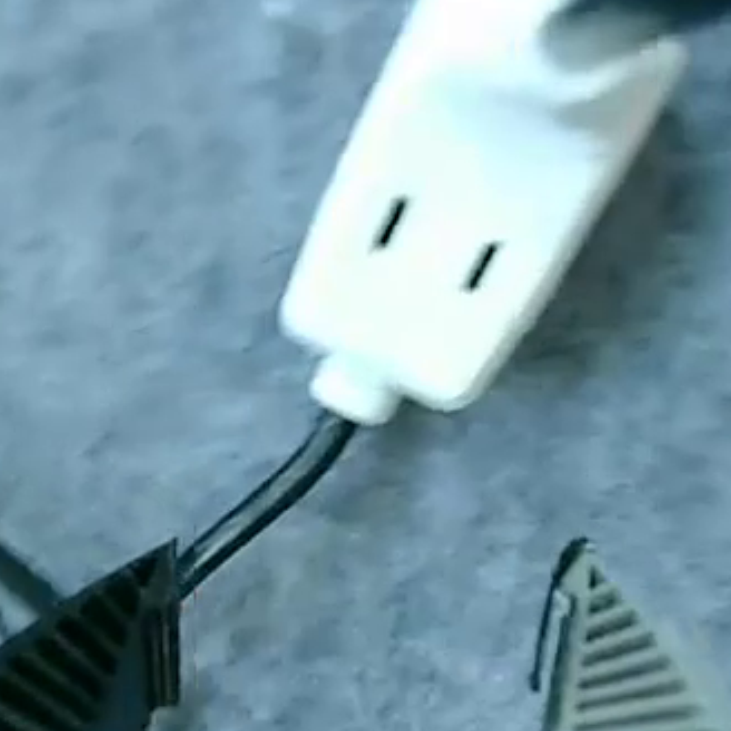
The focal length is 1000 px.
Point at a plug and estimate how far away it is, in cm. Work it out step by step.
Position in the image: (484, 159)
Edge pixels: (347, 140), (570, 258)
Size in pixels = sqrt((570 - 347)^2 + (258 - 140)^2) = 252 px
Real size: about 3.0 cm
Distance from the camera = focal length * real size / size in pixels = 1000 * 3.0 / 252 = 11.9 cm
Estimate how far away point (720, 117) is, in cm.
12.6
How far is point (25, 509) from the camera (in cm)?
16.9
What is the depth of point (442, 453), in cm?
14.8
